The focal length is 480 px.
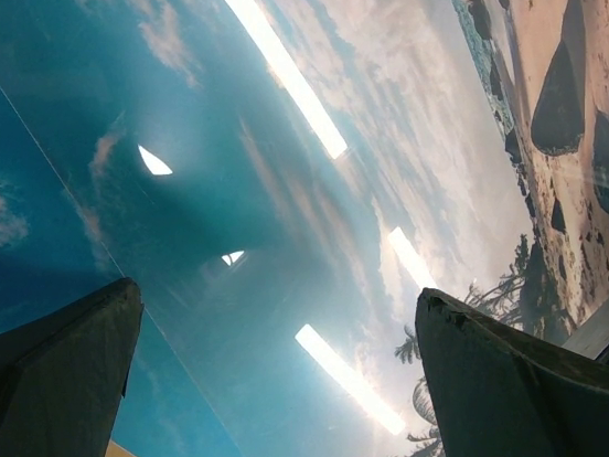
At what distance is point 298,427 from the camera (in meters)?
0.205

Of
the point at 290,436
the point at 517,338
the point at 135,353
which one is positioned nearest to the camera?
the point at 517,338

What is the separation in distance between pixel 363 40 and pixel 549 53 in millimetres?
90

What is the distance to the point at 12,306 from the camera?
5.27 inches

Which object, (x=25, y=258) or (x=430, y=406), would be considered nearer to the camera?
(x=25, y=258)

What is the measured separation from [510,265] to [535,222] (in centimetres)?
2.3

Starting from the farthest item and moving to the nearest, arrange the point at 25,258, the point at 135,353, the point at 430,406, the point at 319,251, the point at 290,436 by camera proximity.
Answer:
the point at 430,406 > the point at 290,436 > the point at 319,251 > the point at 135,353 > the point at 25,258

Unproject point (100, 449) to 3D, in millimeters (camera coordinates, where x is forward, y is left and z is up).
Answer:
(119, 52, -57)

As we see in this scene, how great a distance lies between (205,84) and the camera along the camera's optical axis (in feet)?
0.454

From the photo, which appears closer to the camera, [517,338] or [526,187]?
[517,338]

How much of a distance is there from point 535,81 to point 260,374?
6.40 inches

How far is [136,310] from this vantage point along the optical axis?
0.148 meters

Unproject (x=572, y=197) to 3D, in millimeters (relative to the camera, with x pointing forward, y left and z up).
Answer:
(236, -130, 15)

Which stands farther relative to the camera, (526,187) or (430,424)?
(430,424)

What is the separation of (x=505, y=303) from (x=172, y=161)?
181mm

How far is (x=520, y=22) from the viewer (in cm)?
18.5

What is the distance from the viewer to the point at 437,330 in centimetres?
12.7

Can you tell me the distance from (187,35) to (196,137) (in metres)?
0.028

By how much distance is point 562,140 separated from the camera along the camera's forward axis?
21.9 centimetres

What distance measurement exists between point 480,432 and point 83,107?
125 mm

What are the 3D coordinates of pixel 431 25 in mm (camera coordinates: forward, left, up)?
(167, -44, 70)

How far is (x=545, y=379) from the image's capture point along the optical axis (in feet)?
0.259

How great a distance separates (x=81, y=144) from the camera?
0.128 meters
